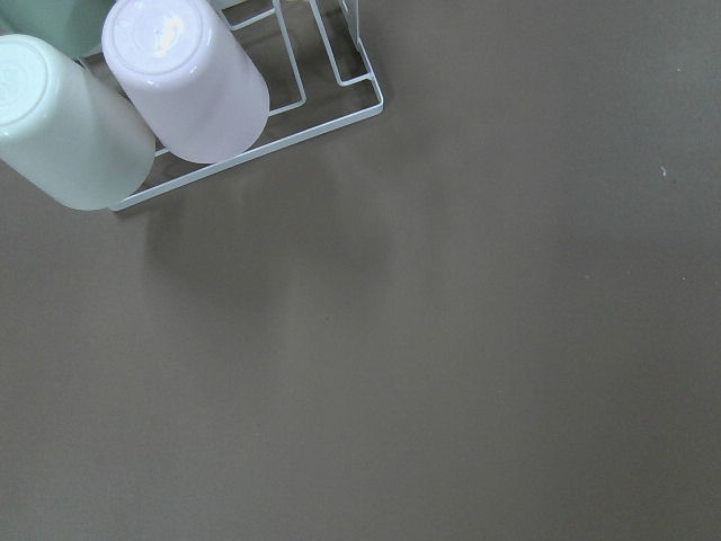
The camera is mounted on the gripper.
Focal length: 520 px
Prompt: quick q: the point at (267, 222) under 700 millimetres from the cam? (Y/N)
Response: Y

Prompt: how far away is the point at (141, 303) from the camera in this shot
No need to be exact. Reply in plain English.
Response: 400 millimetres from the camera.

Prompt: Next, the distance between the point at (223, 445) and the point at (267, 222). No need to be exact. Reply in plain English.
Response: I'd say 170 millimetres.

